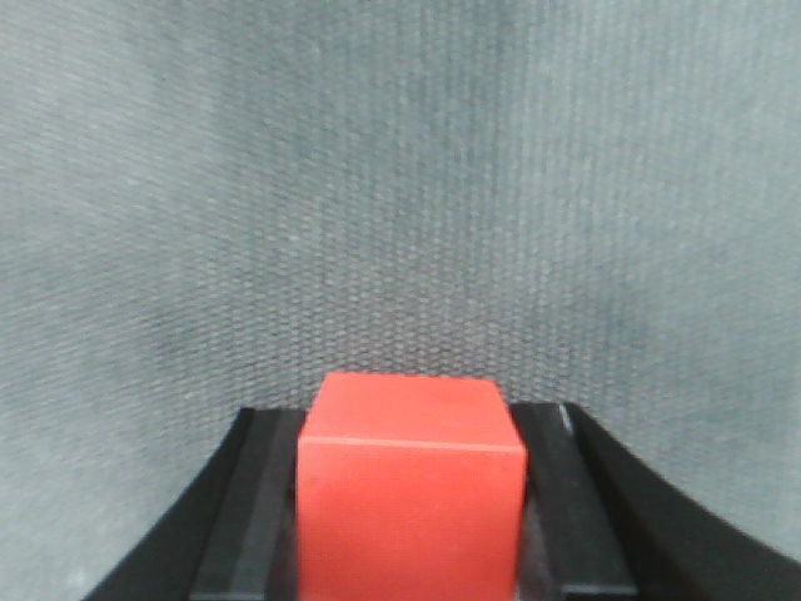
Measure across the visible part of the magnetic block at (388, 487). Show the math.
Actual size ≈ 3.3 cm
Edges: (298, 487), (523, 487)
Size in pixels = 523 - 298 = 225 px
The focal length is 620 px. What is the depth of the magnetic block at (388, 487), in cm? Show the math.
Distance = focal length × actual size / size in pixels = 620 × 3.3 / 225 = 9.1 cm
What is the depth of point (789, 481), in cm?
12.9
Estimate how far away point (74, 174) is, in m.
0.122
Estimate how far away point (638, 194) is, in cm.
12.1
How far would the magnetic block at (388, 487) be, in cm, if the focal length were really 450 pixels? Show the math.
Distance = focal length × actual size / size in pixels = 450 × 3.3 / 225 = 6.6 cm
